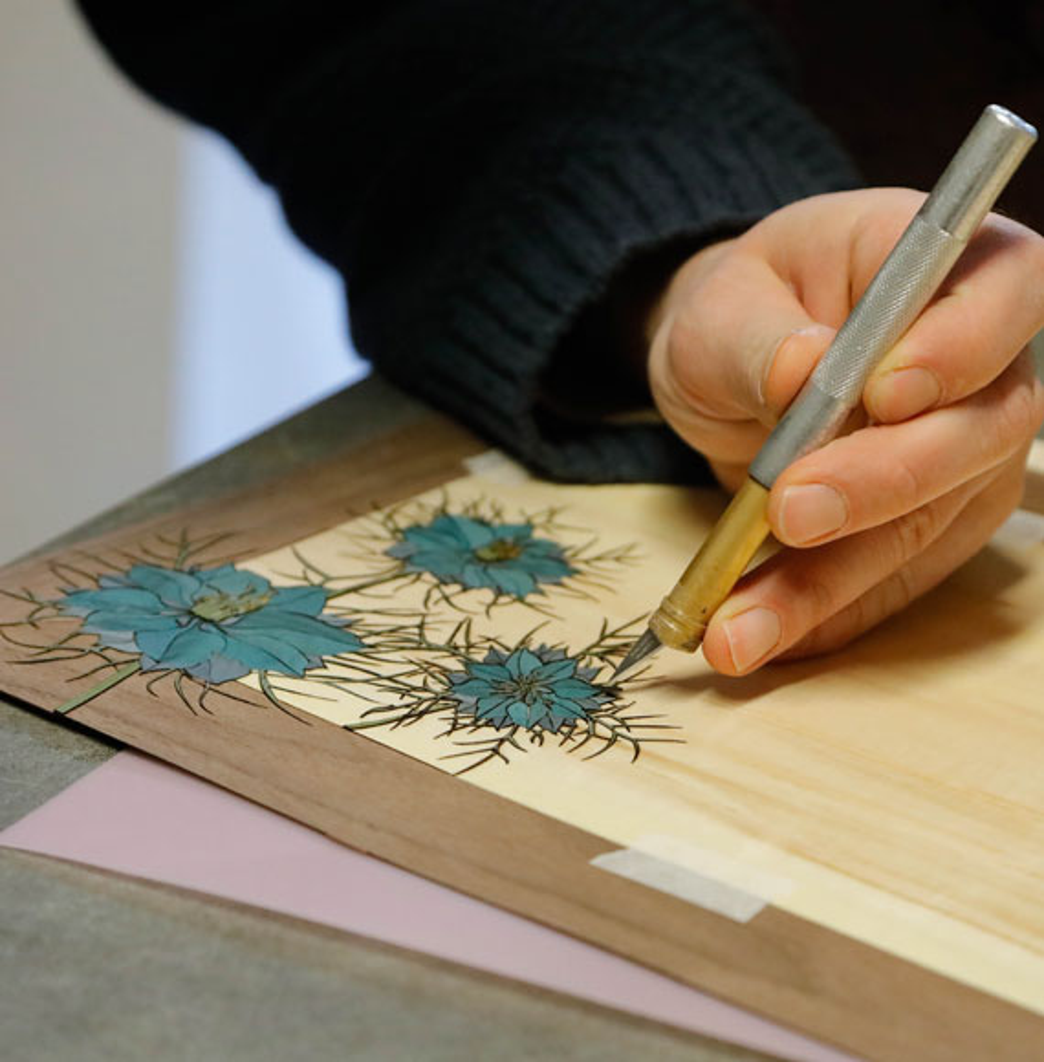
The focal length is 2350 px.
Hey, how wide's the metal knurled handle? Roughly is fine. Answer in a sentence. My estimate is 10 mm.
What's the camera's distance to the ribbed knit cuff? Roughly is fine. Answer in a sentence. It's roughly 562 mm from the lens.
How long would a straight line from the masking tape strip @ (696, 876) to the ribbed knit cuff @ (579, 270) be? Roughly is fine. Tell me briefly. Close to 215 mm.
How long is the masking tape strip @ (696, 876) in reality? Roughly is fine. Answer in a sentence. It measures roughly 31 mm.
Please report the distance between the lens and the metal knurled handle. Roughly is fine. Tell me briefly. Estimated at 429 mm.
